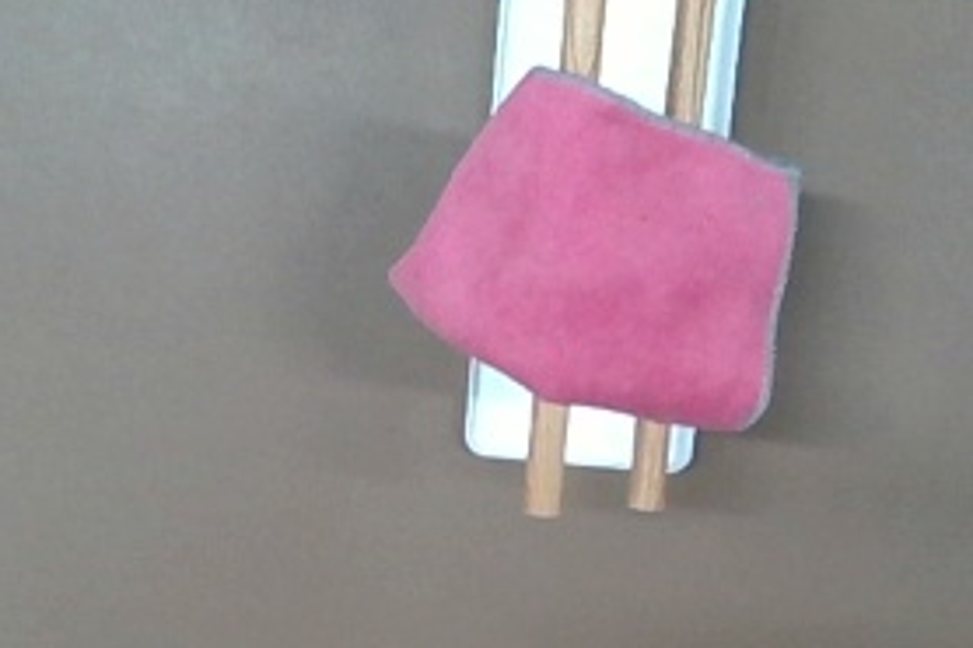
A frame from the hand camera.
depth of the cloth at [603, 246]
49.4 centimetres.
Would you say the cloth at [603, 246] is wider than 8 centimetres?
Yes.
